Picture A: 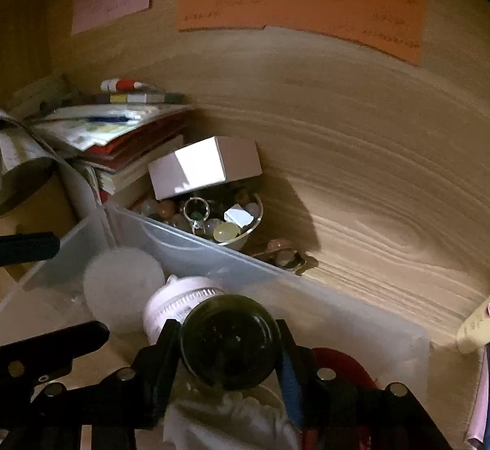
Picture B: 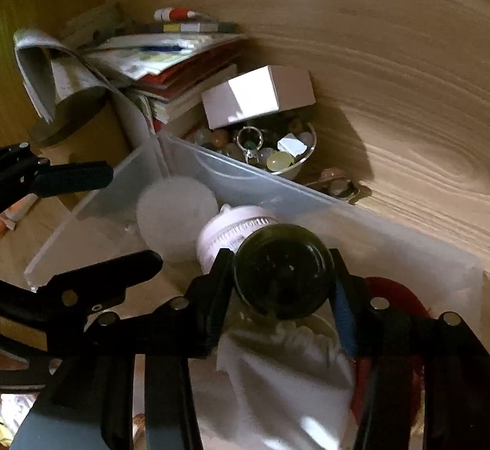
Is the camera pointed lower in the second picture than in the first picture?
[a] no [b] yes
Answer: [b] yes
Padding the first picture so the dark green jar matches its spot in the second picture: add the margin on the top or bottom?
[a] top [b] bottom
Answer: [b] bottom
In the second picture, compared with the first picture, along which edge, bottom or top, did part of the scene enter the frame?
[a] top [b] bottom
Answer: [b] bottom
